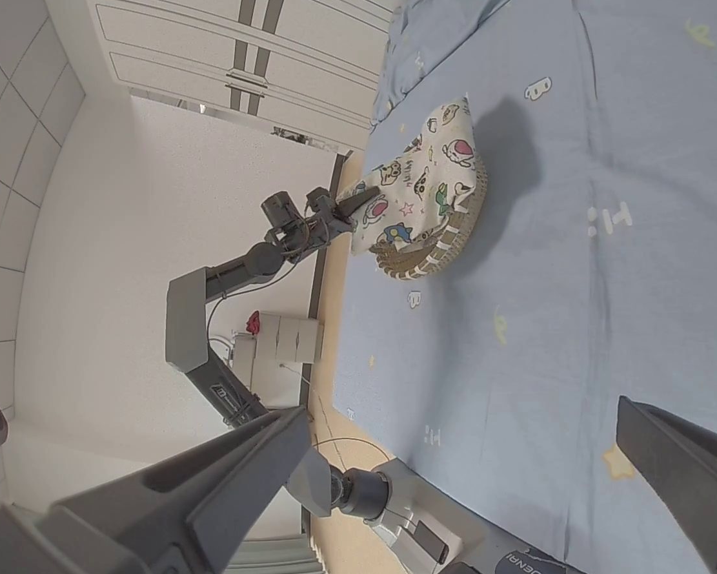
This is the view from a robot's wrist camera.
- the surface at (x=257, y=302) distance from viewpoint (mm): 3160
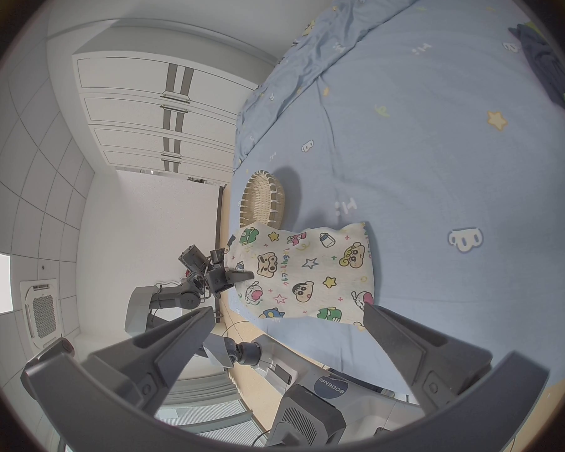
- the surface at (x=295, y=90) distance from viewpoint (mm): 537
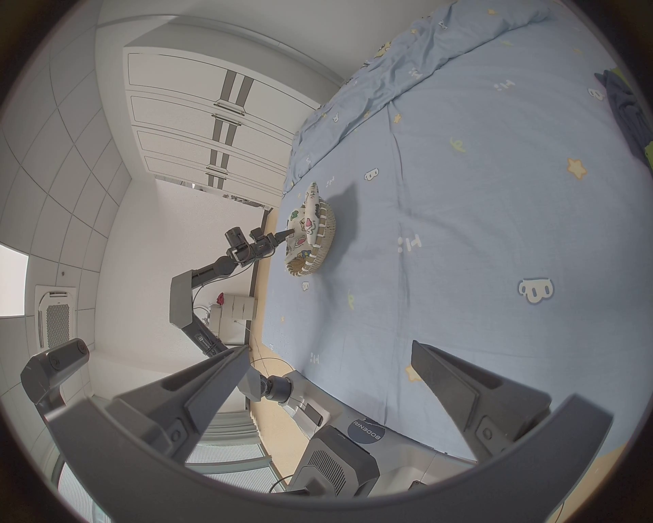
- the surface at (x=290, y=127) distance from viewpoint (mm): 1110
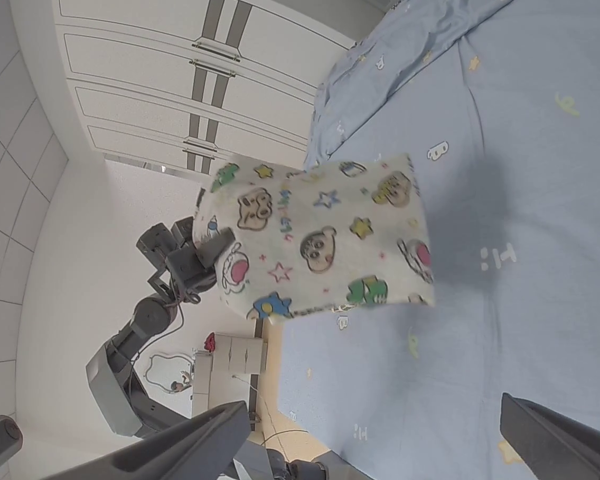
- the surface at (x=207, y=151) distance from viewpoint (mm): 1995
